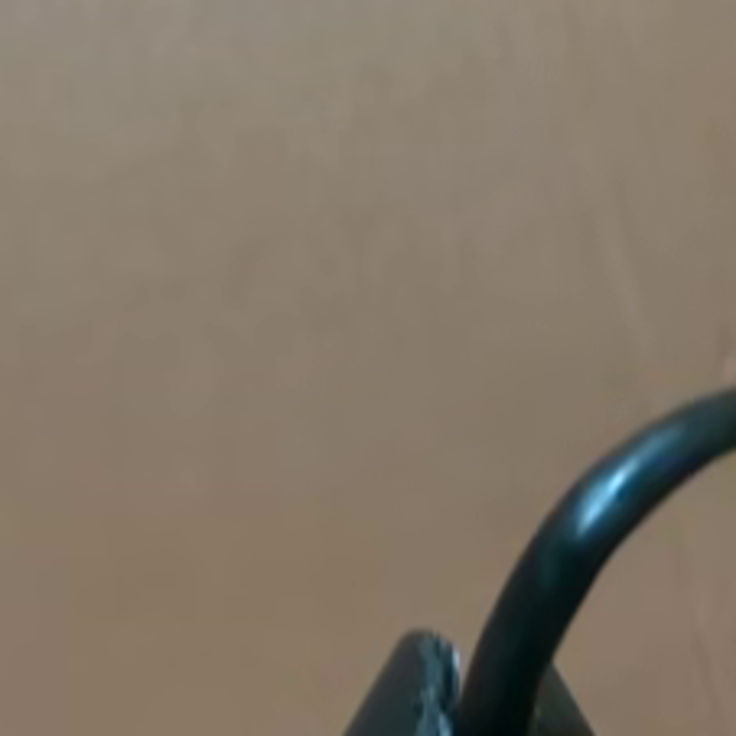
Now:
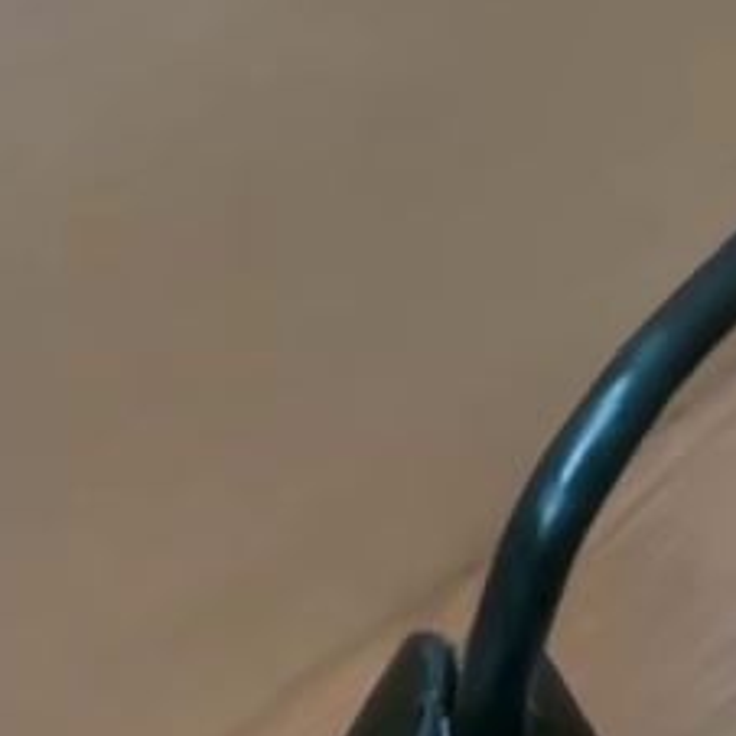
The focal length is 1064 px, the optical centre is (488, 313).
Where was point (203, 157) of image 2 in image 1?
[340, 517]
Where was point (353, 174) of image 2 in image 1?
[437, 557]
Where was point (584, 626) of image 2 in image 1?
out of view
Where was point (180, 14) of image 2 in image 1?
[364, 423]
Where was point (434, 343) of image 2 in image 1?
hidden
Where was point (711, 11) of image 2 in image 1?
[721, 516]
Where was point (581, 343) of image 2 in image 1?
hidden
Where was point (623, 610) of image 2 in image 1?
out of view
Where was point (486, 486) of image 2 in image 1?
out of view
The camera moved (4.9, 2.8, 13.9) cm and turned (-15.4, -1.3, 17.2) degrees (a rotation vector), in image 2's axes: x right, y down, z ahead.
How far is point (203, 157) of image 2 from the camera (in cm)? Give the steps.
In image 1: (340, 517)
Lens distortion: small
Without the rotation = (340, 517) rotated by (15.4, 1.3, -17.2) degrees = (390, 263)
Disparity in x = 390 − 203 = 187 px
Pixels from centre = 390 − 488 = -98 px
Depth = (focal length × move right − pixels from centre × move ahead) ÷ disparity = (1064 × 4.9 − (-98) × 13.9) ÷ 187 = (5213.6 − (-1362.2)) ÷ 187 = 6575.8 ÷ 187 = 35.2 cm
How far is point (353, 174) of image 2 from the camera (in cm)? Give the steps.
In image 1: (437, 557)
Lens distortion: small
Without the rotation = (437, 557) rotated by (15.4, 1.3, -17.2) degrees = (492, 271)
Disparity in x = 492 − 353 = 139 px
Pixels from centre = 492 − 488 = 4 px
Depth = (focal length × move right − pixels from centre × move ahead) ÷ disparity = (1064 × 4.9 − 4 × 13.9) ÷ 139 = (5213.6 − 55.6) ÷ 139 = 5158 ÷ 139 = 37.1 cm
